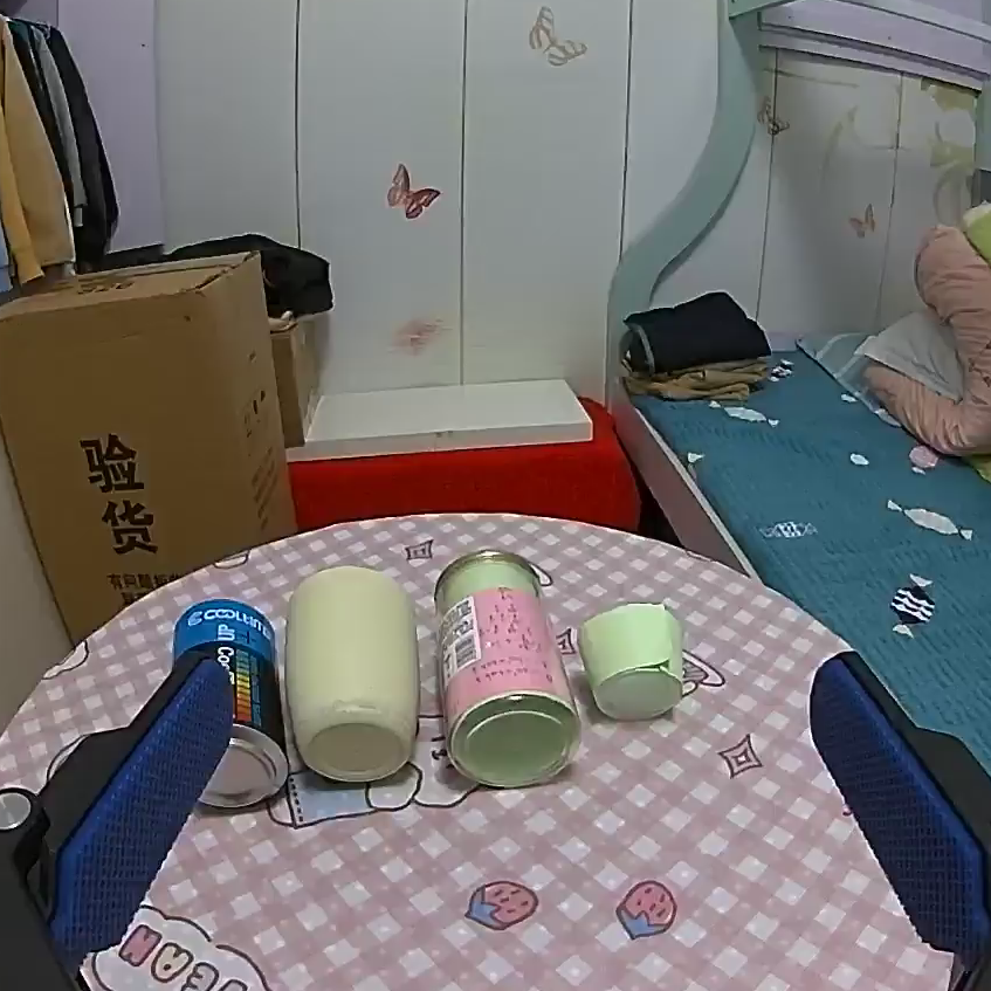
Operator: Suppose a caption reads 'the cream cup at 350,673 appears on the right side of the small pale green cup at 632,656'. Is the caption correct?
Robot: no
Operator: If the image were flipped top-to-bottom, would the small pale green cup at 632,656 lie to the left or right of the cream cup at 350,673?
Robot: right
